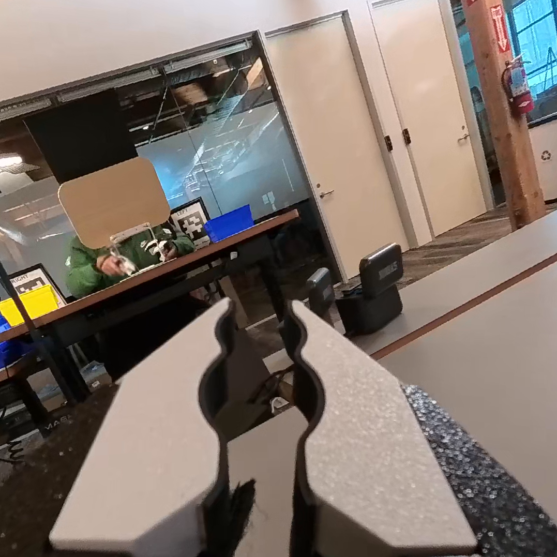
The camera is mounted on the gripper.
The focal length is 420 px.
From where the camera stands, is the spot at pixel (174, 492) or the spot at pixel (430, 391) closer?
Between the spot at pixel (174, 492) and the spot at pixel (430, 391), the one closer to the camera is the spot at pixel (174, 492).
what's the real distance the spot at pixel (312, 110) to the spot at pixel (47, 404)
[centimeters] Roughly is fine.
The distance of the spot at pixel (312, 110) from the spot at pixel (47, 404) is about 366 cm.
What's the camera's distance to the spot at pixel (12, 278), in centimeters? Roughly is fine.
The z-distance from the camera to the spot at pixel (12, 278) is 224 cm.
